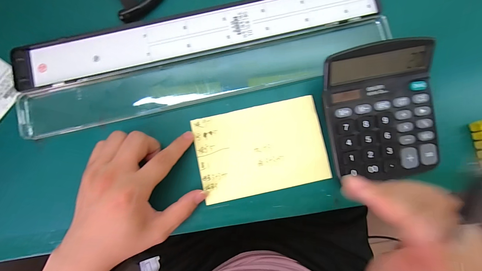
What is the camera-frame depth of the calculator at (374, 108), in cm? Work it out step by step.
Edge pixels: (380, 41), (380, 180)
Physical size across the view ~ 15.2 cm
Size in pixels = 180 - 41 = 139 px
Focal length ~ 210 px
Distance from the camera = focal length * physical size / size in pixels = 210 * 15.2 / 139 = 23.0 cm
